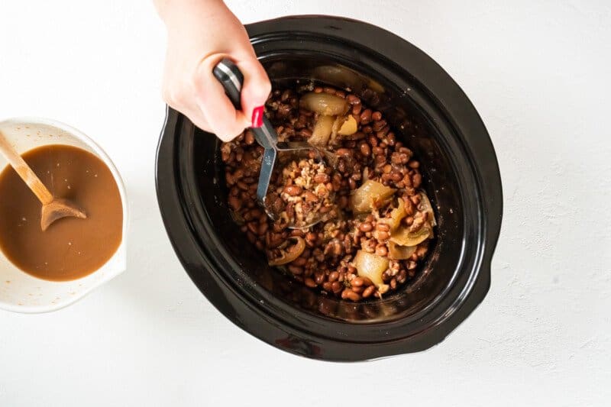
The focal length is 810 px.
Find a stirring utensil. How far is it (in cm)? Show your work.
Pixel: (262, 137)
Edges: (224, 59), (305, 227)
Size in the image = √((305 − 224)² + (227 − 59)²) = 187 px
Actual size ≈ 16.0 cm
Distance from the camera = focal length × actual size ÷ size in the image = 810 × 16.0 ÷ 187 = 69.3 cm
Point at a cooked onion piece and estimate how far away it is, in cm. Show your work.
Pixel: (324, 104)
Edges: (301, 99), (347, 108)
Size in the image = √((347 − 301)² + (108 − 99)²) = 47 px
Actual size ≈ 4.4 cm
Distance from the camera = focal length × actual size ÷ size in the image = 810 × 4.4 ÷ 47 = 75.8 cm
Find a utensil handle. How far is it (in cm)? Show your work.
Pixel: (234, 95)
Edges: (219, 62), (274, 148)
Size in the image = √((274 − 219)² + (148 − 62)²) = 102 px
Actual size ≈ 7.2 cm
Distance from the camera = focal length × actual size ÷ size in the image = 810 × 7.2 ÷ 102 = 57.2 cm
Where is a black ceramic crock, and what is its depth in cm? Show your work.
Pixel: (444, 175)
Edges: (239, 324), (447, 74)
Size in the image = √((447 − 239)² + (324 − 74)²) = 325 px
Actual size ≈ 28.0 cm
Distance from the camera = focal length × actual size ÷ size in the image = 810 × 28.0 ÷ 325 = 69.8 cm
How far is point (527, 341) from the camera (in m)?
0.81
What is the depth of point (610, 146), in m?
0.82
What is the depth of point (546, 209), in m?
0.81
